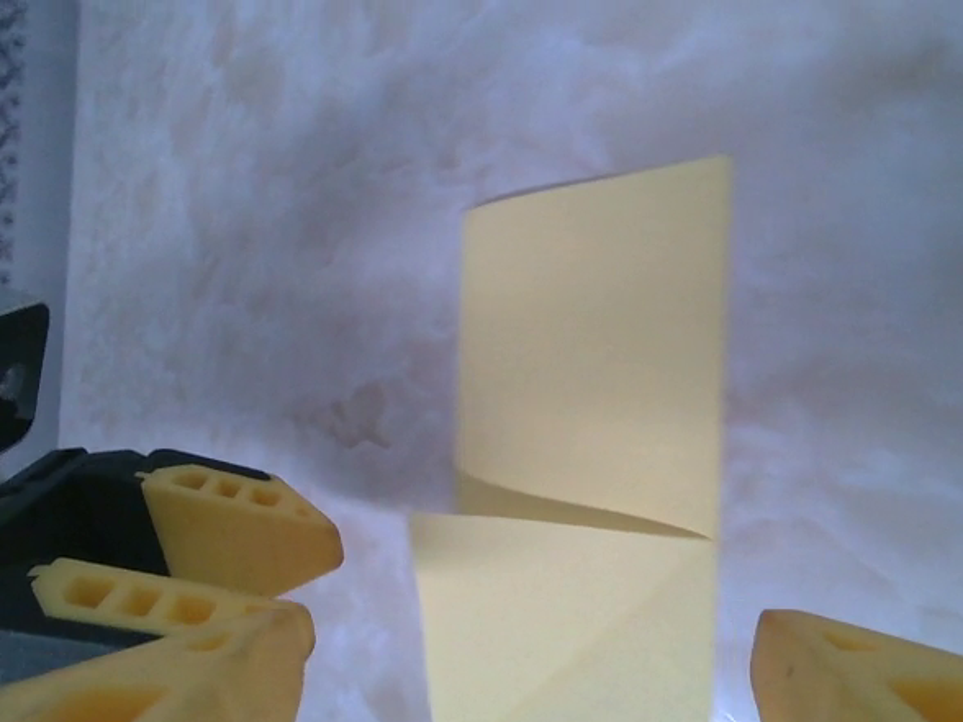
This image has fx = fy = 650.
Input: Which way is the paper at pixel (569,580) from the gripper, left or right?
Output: right
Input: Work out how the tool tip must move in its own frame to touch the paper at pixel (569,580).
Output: right by 0.013 m, down by 0.061 m and forward by 0.083 m
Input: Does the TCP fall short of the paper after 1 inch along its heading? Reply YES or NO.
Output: YES
